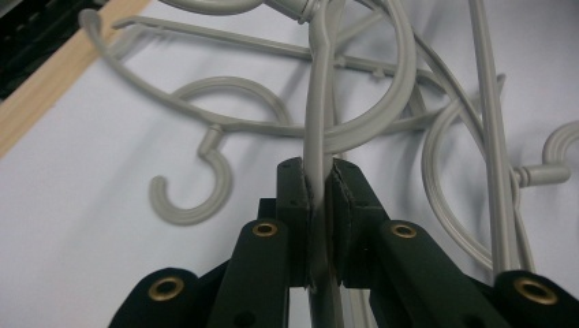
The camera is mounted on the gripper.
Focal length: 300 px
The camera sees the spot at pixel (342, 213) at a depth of 81 mm.
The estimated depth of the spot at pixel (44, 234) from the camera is 232 mm.
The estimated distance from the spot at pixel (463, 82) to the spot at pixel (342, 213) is 230 mm.
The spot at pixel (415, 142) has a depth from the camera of 229 mm.
